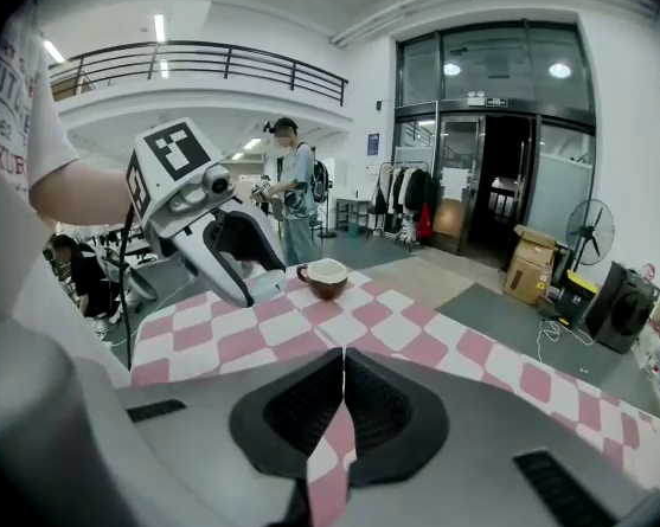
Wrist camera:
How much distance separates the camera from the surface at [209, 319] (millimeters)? 350mm.
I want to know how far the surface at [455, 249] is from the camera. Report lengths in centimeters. 274.3cm.
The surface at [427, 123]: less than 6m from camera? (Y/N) Y.
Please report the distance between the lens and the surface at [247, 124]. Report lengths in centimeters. 314.7cm.
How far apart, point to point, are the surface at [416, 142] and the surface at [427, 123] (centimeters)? 41.3cm.
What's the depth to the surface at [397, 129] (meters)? 2.997m.
